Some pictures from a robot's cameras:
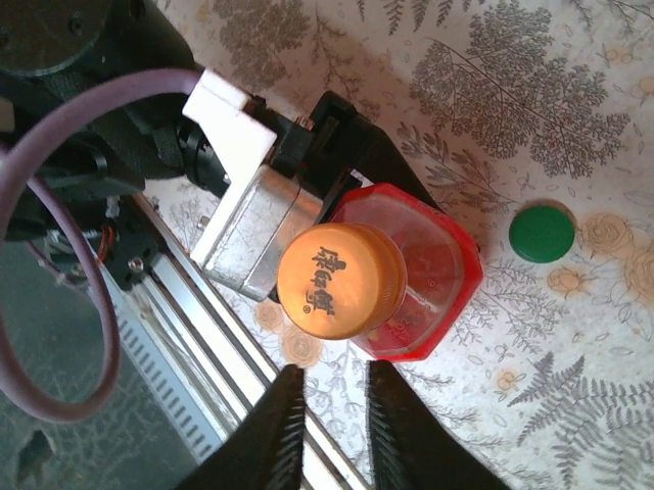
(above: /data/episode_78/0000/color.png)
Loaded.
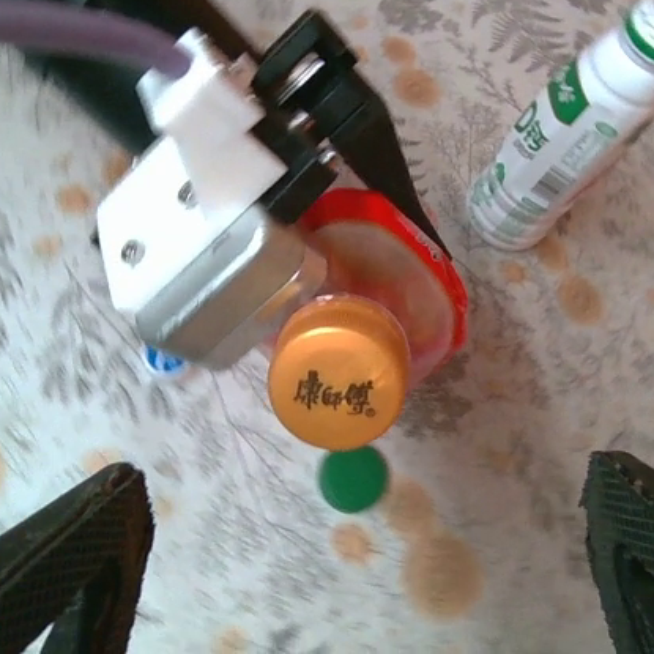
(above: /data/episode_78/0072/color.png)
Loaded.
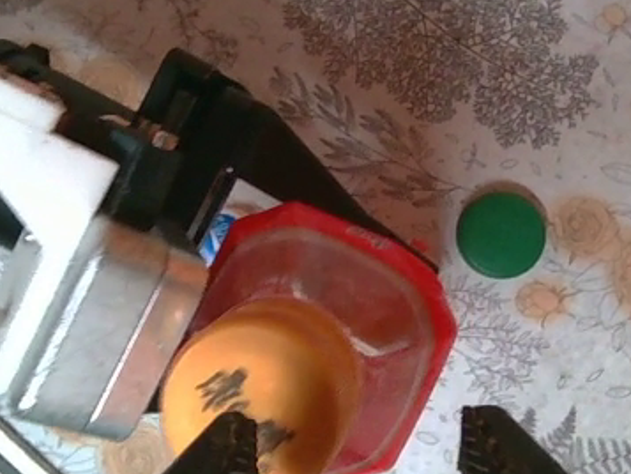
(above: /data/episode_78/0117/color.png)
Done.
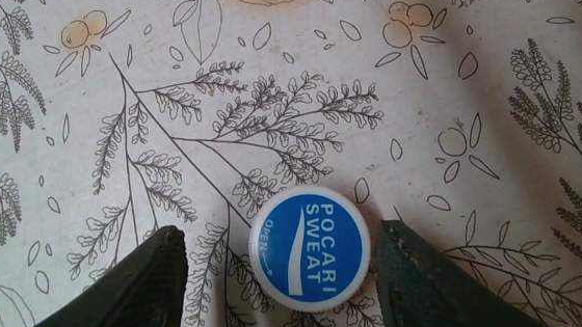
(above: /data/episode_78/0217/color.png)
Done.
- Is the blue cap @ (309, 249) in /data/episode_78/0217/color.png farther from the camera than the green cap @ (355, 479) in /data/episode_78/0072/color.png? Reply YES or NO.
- NO
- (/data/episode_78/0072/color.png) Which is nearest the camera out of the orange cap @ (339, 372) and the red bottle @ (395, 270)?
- the orange cap
